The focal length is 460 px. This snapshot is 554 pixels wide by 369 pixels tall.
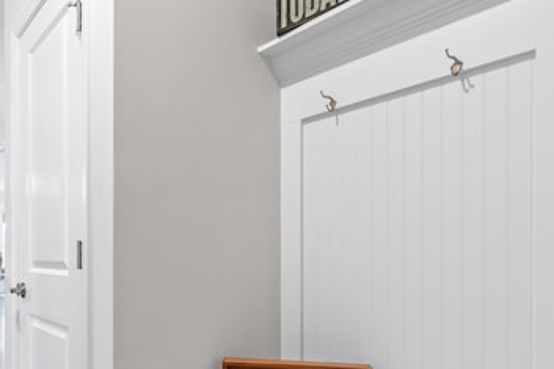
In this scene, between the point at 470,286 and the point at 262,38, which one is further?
the point at 262,38

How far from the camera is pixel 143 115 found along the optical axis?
4.22 ft

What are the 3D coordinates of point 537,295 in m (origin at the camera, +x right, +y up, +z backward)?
(0.57, -0.26, -1.12)

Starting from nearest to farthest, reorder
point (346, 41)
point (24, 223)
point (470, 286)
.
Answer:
point (470, 286) < point (346, 41) < point (24, 223)

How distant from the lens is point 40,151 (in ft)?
5.52

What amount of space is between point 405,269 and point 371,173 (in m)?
0.30

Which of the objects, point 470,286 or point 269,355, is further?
point 269,355

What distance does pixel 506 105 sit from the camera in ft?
4.01

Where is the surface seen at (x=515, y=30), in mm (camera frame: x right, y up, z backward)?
(532, 344, -1212)

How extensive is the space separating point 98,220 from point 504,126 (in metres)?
1.06

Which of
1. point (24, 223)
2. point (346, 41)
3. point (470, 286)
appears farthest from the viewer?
point (24, 223)

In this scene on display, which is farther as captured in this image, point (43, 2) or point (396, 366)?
point (43, 2)

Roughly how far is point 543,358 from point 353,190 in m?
0.64

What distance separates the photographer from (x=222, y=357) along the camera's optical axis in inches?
54.8

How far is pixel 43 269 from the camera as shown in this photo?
158 cm

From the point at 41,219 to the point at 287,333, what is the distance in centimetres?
101

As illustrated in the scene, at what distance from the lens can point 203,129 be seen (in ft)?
4.72

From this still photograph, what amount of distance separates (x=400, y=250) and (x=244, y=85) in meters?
0.72

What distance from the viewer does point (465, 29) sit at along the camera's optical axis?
50.8 inches

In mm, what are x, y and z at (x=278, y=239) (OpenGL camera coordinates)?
(-3, -198, -1628)

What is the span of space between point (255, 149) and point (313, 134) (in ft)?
0.65

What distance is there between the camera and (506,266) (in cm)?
118

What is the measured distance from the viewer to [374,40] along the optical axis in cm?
143
